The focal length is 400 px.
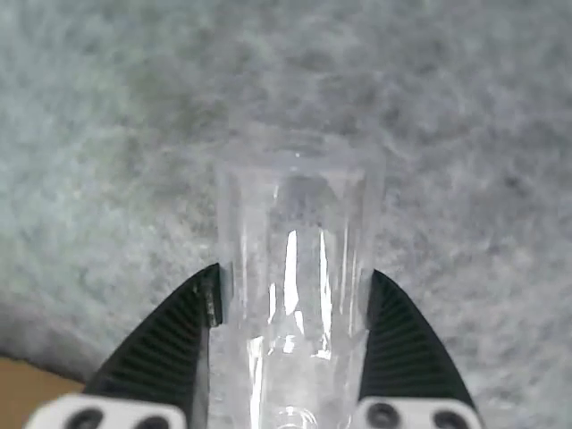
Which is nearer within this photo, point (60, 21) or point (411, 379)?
point (411, 379)

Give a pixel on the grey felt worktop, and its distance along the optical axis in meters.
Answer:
(107, 134), 0.124 meters

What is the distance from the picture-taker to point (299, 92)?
0.116 metres

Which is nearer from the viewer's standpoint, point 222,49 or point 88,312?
point 222,49

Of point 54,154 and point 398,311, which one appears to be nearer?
point 398,311

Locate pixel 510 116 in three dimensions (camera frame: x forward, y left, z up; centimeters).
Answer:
(11.6, -6.2, 2.8)

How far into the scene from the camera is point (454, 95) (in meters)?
0.114

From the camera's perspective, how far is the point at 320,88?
11.5 cm

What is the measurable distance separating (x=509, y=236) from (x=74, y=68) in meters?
0.142

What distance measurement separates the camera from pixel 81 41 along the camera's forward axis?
116 mm

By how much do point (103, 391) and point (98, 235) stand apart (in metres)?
0.070

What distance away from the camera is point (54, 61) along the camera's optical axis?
0.118 m

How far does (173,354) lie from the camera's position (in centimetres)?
9.2

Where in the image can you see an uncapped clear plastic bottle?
[295,214]

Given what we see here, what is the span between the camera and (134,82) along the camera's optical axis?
118 mm

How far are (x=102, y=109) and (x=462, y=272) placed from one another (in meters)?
0.125

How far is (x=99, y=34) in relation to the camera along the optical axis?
0.115 meters

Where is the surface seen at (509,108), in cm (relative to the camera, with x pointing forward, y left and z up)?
(11.5, -6.1, 3.0)

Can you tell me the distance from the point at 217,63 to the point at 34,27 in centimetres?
5.4
